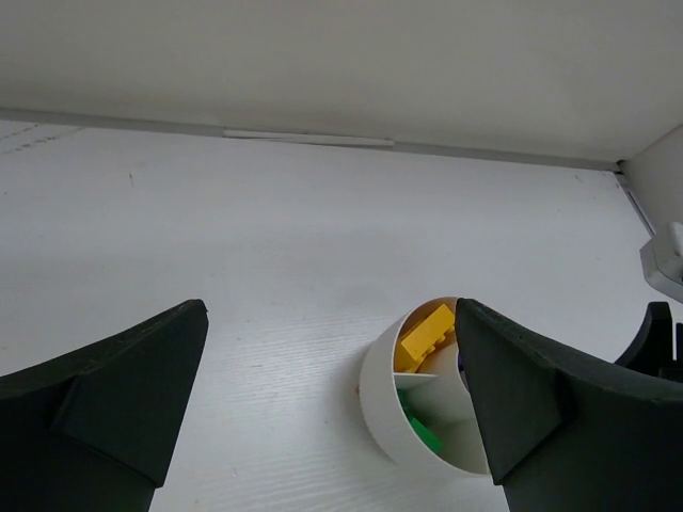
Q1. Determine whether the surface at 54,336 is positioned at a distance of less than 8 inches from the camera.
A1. No.

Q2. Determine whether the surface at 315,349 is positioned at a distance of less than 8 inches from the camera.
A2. No.

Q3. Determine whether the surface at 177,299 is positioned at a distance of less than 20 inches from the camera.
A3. Yes.

